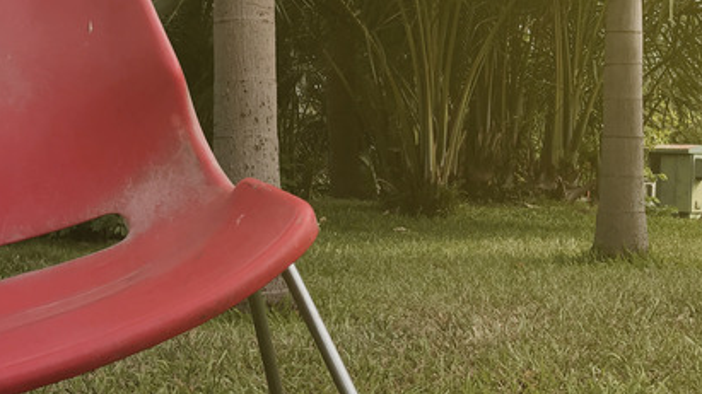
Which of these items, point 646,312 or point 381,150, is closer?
point 646,312

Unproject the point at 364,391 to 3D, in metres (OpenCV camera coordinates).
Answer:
(0.03, 0.45, 2.26)

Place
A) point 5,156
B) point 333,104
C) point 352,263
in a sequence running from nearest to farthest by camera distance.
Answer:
point 5,156, point 352,263, point 333,104

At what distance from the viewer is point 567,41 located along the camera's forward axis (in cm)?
1052

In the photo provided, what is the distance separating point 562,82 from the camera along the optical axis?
35.0ft

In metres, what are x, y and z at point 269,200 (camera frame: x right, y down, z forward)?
(-0.11, 0.00, 1.34)

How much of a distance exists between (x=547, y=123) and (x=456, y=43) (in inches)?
91.7

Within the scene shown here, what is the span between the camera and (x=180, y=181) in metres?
1.67

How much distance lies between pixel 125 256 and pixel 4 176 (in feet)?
1.09

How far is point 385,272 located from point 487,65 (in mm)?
5852

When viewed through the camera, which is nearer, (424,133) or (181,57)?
(181,57)

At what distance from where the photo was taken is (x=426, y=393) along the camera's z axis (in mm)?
2272

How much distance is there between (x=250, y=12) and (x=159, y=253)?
2029mm

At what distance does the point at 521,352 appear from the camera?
2.68 metres

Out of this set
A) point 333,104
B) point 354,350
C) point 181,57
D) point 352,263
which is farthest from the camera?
point 333,104

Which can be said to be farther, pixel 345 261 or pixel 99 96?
pixel 345 261

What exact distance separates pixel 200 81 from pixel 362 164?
5.12 m

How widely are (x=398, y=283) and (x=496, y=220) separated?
4.19 m

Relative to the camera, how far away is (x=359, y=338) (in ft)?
9.46

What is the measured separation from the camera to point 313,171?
1207 centimetres

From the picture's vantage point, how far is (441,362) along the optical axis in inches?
99.3

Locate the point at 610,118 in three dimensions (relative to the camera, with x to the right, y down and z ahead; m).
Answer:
(1.35, -0.41, 5.27)

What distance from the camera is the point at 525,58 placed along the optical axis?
10570 mm
